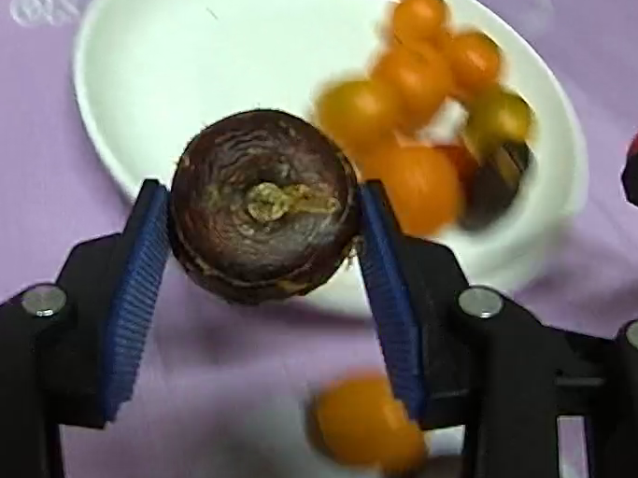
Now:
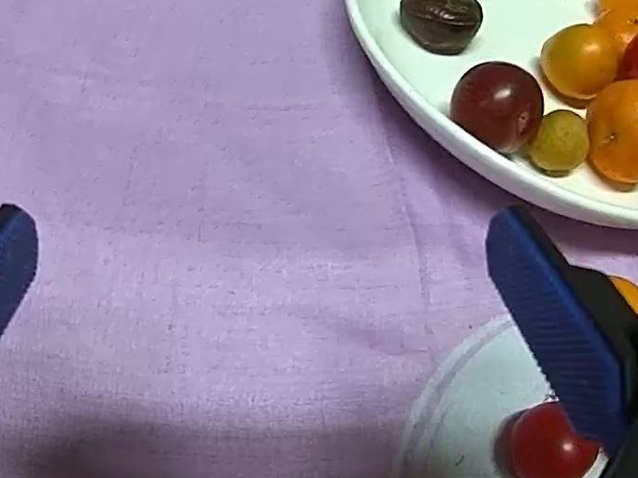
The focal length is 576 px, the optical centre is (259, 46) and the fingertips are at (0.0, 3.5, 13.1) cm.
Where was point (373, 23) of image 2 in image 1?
[101, 96]
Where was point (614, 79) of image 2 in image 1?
[389, 135]
